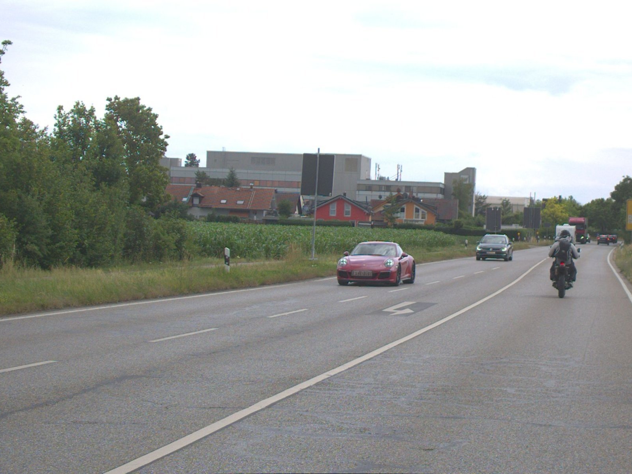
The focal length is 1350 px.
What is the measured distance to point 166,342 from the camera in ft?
58.3

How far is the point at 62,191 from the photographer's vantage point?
4214 centimetres

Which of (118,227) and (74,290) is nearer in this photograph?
(74,290)

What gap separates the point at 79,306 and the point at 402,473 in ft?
53.7

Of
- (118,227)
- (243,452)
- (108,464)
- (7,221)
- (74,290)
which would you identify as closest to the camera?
(108,464)

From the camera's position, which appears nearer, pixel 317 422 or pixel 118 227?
pixel 317 422

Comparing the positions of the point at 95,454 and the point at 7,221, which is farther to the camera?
the point at 7,221

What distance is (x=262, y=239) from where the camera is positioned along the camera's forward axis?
6371cm

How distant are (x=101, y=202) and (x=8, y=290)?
21662 mm

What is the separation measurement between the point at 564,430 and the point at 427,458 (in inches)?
75.2

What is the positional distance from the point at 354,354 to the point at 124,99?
40.4 meters

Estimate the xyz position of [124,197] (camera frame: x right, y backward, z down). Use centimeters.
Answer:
(-691, -4872, -142)

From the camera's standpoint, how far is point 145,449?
362 inches

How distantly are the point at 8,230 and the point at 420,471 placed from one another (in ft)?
105

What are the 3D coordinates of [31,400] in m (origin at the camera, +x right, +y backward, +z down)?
(-2.42, -11.49, 1.38)

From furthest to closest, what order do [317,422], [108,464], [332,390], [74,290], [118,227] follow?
1. [118,227]
2. [74,290]
3. [332,390]
4. [317,422]
5. [108,464]

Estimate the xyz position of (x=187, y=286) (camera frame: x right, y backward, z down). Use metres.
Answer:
(-2.98, -31.30, 1.13)

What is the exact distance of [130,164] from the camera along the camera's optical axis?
51.0 meters

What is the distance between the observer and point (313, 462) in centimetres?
886

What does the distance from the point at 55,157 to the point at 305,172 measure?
36.2 feet

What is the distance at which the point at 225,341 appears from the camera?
1814 cm

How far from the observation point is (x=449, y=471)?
28.4 ft

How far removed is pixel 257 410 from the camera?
441 inches
